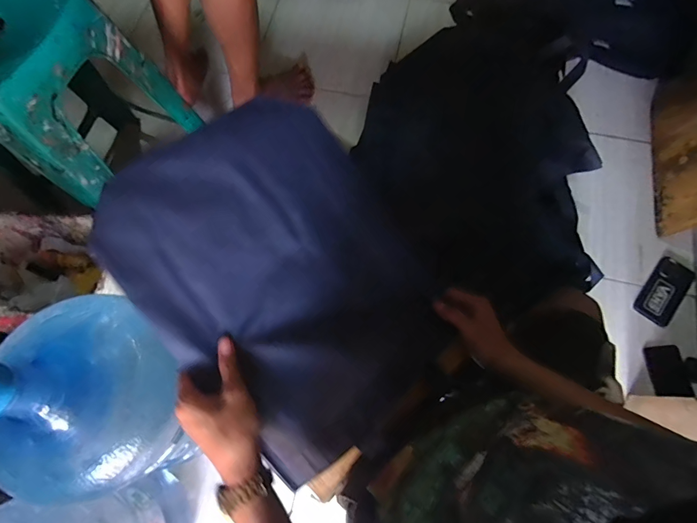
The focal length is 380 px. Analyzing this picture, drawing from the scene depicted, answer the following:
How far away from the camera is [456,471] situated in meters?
0.400

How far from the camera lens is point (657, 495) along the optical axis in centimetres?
25.0

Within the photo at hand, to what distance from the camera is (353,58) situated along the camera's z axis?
3.851ft

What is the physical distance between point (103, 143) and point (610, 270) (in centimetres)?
133.3

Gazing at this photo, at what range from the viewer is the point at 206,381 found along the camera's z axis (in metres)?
0.413

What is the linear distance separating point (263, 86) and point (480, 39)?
1.846ft

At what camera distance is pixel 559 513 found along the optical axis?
0.254 meters

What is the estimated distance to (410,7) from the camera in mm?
1133

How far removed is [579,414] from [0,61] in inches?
32.59

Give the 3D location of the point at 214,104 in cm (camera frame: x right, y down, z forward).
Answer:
(-39.9, -46.7, 112.3)

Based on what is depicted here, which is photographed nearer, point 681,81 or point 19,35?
point 19,35

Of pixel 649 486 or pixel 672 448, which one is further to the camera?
pixel 672 448

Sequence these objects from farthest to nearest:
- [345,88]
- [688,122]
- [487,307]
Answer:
[345,88] → [688,122] → [487,307]

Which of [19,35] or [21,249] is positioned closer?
[19,35]

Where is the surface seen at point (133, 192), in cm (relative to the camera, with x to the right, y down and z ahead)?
(-22.5, -7.2, 39.7)

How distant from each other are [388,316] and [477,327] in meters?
0.114

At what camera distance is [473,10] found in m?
1.077

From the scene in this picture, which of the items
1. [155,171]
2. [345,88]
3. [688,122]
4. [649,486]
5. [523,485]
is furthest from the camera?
[345,88]

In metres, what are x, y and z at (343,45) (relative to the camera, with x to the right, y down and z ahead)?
(-0.016, -0.668, 1.172)

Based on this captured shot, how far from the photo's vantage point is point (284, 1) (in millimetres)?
1183

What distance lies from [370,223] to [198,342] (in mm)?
248

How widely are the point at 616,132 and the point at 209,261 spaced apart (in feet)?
3.565

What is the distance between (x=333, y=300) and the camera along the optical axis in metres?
0.475
